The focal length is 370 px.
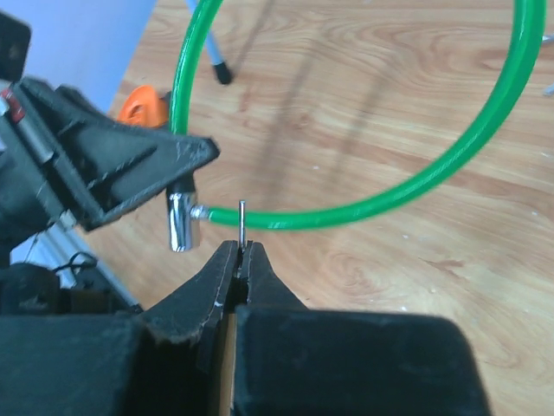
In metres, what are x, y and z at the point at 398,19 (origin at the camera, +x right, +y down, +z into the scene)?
(0.110, -0.172, 0.344)

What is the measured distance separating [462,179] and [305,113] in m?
0.164

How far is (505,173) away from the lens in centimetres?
26.6

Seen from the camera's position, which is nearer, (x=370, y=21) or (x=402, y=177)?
(x=402, y=177)

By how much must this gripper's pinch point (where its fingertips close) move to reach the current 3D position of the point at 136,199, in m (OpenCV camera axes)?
(-0.072, -0.022, 0.078)

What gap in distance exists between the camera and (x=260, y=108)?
0.417 m

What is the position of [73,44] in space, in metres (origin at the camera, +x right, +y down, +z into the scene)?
(-0.344, -0.275, 0.597)

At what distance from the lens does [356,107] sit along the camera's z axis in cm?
34.7

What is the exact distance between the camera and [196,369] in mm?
60

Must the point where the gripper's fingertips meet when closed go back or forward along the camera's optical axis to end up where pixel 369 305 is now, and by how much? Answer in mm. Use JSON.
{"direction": "forward", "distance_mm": 148}

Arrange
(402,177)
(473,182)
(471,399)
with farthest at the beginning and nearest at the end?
1. (402,177)
2. (473,182)
3. (471,399)

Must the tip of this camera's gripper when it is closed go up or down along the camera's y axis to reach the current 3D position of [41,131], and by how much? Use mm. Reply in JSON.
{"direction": "up", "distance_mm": 64}

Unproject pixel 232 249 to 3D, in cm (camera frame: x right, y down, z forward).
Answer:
(-1.6, 1.4, 12.9)

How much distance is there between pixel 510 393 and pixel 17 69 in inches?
14.84

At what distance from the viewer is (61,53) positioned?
0.589 meters

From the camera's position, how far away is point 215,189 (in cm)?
42.7

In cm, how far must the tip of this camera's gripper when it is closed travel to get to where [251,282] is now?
5.1

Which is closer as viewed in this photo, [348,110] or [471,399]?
[471,399]

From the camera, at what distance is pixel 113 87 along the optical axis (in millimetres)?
667

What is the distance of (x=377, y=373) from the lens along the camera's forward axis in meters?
0.031

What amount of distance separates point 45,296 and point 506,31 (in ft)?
1.620

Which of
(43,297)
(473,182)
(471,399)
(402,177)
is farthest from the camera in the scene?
(43,297)

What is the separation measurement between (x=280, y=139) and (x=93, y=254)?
0.348 m

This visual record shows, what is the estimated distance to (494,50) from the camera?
0.290 m

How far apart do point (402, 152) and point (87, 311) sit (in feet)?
1.286

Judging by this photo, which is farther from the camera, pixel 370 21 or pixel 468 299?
pixel 370 21

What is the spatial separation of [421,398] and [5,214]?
271mm
